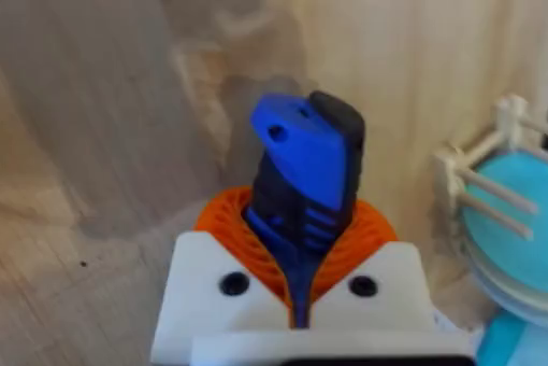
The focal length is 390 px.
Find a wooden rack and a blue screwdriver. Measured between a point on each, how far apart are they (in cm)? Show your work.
Wooden rack: pixel (487, 206), depth: about 28.2 cm
Blue screwdriver: pixel (305, 162), depth: about 16.0 cm
Gap across the image: about 13.8 cm
Depth gap = 28.2 - 16.0 = 12.2 cm
Total distance = sqrt(gap across the image^2 + depth gap^2) = sqrt(13.8^2 + 12.2^2) = 18.4 cm
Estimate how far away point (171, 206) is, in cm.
18.8
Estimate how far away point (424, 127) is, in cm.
26.6
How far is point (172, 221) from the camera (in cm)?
19.2
